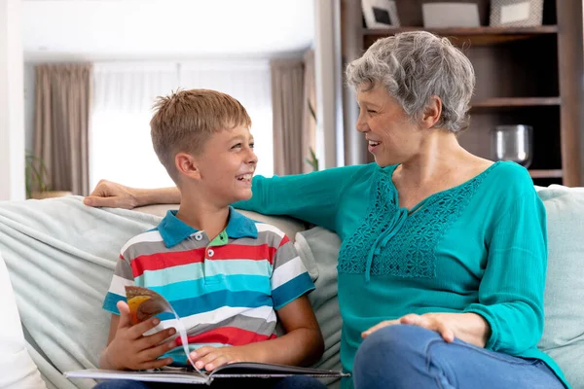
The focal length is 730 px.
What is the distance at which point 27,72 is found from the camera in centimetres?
935

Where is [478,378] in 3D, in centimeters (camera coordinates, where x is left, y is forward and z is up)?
(-27, 105, -27)

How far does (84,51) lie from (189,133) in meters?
7.87

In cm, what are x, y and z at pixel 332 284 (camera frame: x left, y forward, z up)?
(-9, 166, -20)

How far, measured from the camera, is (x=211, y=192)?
1555 millimetres

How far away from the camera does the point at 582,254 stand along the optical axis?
4.88 feet

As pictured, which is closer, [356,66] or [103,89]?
[356,66]

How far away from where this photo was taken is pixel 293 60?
368 inches

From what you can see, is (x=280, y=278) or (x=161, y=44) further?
(x=161, y=44)

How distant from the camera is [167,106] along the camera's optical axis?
159 cm

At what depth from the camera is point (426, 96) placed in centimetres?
148

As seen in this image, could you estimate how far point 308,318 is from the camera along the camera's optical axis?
4.94 ft

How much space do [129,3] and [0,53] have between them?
3338mm

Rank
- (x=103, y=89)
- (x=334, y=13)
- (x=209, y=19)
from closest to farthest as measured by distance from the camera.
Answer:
(x=334, y=13)
(x=209, y=19)
(x=103, y=89)

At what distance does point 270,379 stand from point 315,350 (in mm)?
167

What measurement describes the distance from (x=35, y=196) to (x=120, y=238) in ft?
23.2

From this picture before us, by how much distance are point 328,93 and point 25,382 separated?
260 centimetres

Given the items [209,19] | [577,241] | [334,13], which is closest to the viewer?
[577,241]

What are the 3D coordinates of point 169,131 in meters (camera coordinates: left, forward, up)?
(0.27, 1.59, 0.14)

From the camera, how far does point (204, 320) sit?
1441 mm

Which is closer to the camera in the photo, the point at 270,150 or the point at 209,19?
the point at 209,19

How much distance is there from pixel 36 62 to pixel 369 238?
8.79 metres

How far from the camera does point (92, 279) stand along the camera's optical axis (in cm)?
163
